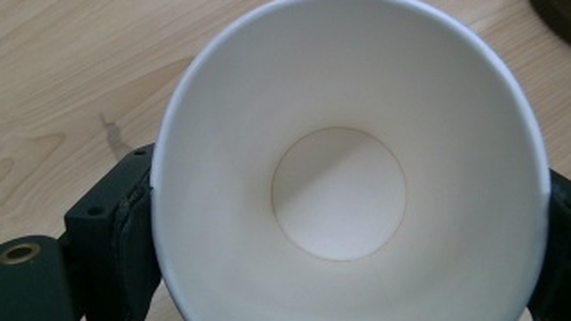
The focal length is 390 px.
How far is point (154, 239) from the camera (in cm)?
7.8
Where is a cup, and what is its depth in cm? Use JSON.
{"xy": [350, 193], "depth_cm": 13.4}
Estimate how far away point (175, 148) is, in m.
0.082
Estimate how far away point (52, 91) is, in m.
0.187
